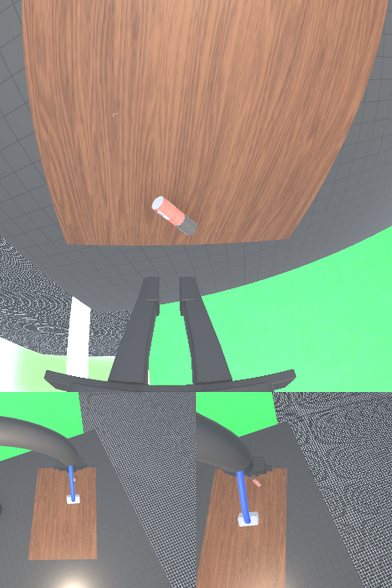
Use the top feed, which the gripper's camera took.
### How far from the tips of my gripper is the battery? No need to be exact.
65mm

